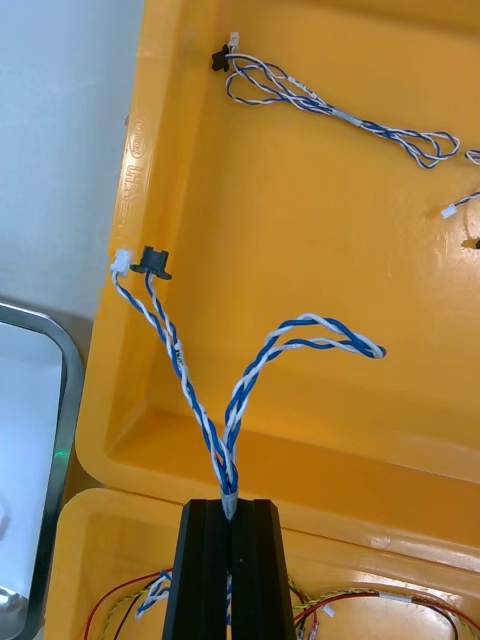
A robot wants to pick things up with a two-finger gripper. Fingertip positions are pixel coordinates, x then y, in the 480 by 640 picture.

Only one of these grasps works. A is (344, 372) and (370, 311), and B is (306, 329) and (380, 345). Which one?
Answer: A

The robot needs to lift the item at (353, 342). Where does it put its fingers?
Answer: [[330, 372], [340, 294]]

